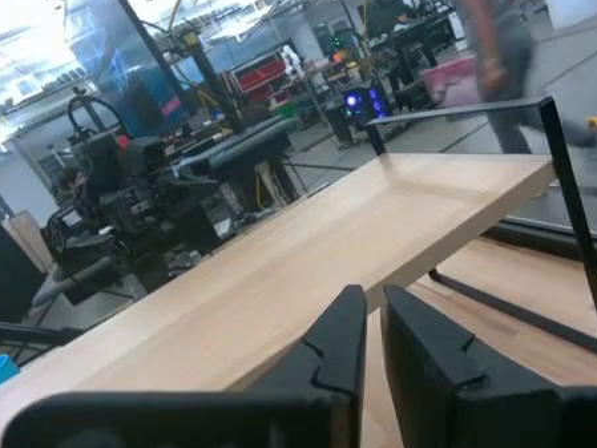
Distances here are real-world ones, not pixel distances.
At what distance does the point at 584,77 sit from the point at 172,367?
3992 mm

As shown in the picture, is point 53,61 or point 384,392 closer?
point 384,392

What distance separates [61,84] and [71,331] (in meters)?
3.535

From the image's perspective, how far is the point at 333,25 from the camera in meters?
4.031

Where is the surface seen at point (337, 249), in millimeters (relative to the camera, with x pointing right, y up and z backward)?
(23, -15, -259)

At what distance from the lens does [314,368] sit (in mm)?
64

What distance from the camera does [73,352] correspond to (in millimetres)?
320

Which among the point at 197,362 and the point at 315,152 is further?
the point at 315,152

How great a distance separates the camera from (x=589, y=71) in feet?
10.960

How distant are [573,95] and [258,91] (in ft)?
8.646

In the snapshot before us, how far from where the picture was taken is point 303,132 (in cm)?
426.3

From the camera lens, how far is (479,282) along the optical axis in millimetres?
400

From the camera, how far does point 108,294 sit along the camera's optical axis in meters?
1.050

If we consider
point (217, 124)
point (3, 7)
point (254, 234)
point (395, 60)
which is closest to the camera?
point (254, 234)

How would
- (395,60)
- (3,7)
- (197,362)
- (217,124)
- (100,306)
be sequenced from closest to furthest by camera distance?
(197,362), (100,306), (217,124), (3,7), (395,60)

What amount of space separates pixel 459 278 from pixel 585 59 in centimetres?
410.4

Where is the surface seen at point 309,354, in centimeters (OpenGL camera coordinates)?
(0.2, -2.1, -6.9)

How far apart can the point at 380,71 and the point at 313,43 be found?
70.7 centimetres

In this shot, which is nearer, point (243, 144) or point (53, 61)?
point (243, 144)

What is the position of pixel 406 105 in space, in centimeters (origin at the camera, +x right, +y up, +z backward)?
(108.9, 119.3, -429.1)

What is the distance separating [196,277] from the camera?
1.131ft

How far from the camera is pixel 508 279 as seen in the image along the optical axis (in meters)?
0.382

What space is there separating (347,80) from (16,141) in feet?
9.540
